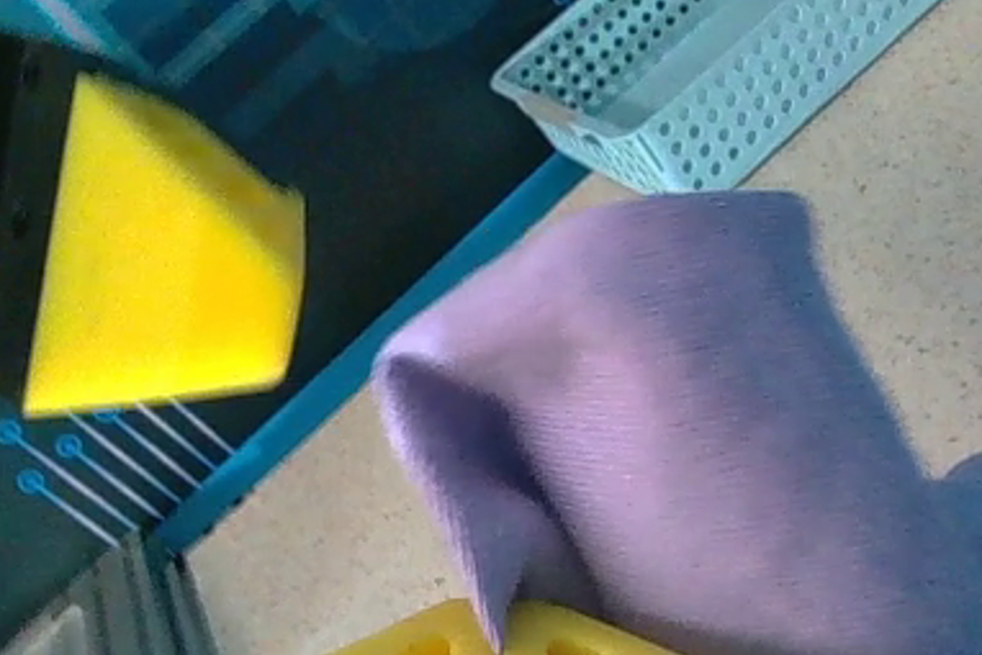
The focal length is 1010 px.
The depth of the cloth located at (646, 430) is 3.9 inches.
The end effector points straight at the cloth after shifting 0.6 inches to the right and 0.6 inches up.
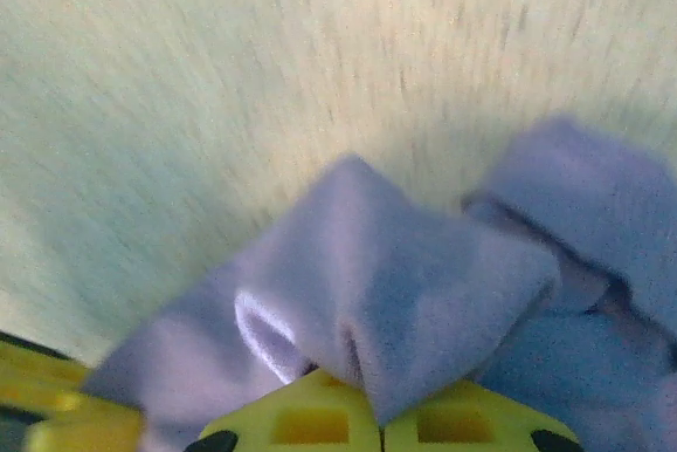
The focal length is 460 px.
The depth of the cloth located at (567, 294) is 5.7 inches.
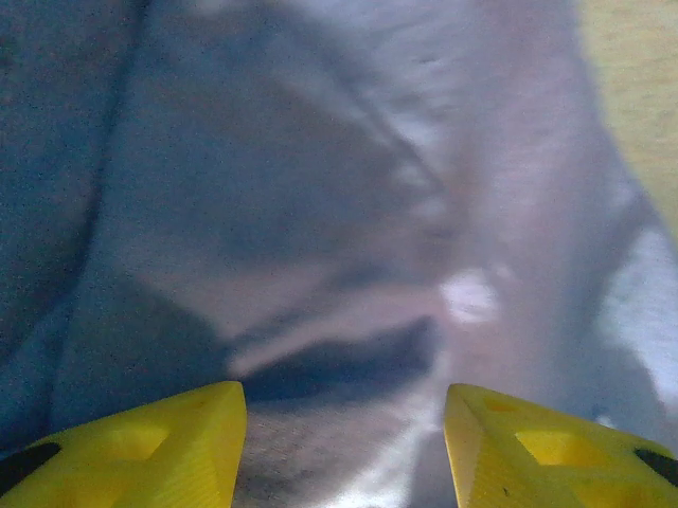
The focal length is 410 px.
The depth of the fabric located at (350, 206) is 4.4 inches.
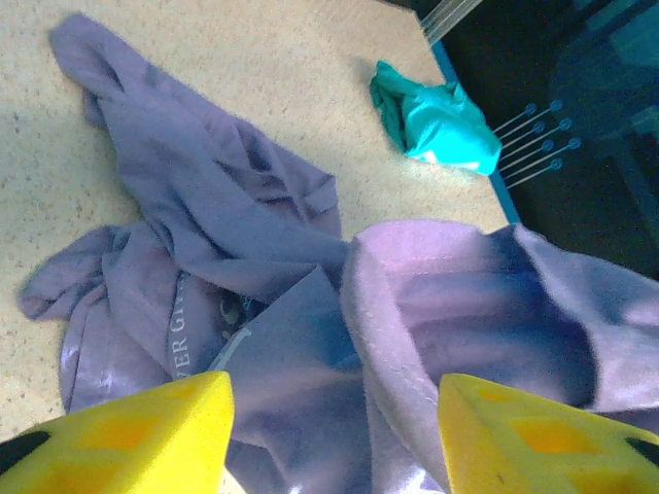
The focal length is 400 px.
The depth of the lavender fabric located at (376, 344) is 4.6 inches.
